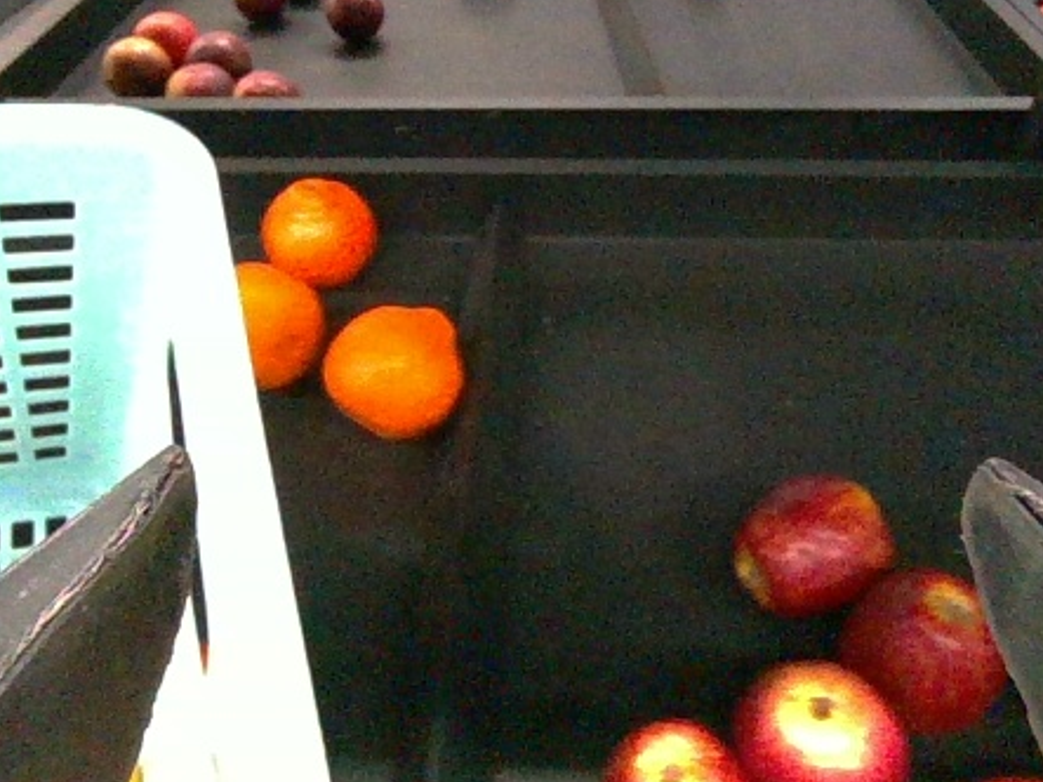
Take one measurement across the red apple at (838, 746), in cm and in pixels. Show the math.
True size ≈ 7.6 cm
Opposite edges: (738, 746), (907, 746)
Apparent size = 907 - 738 = 169 px
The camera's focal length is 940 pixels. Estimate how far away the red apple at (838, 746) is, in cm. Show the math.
Depth = focal length * true size / apparent size = 940 * 7.6 / 169 = 42.3 cm
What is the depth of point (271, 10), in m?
1.046
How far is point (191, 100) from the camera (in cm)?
84.0
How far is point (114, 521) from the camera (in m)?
0.084
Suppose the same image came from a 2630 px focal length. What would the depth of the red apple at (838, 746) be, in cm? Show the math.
Depth = focal length * true size / apparent size = 2630 * 7.6 / 169 = 118.3 cm
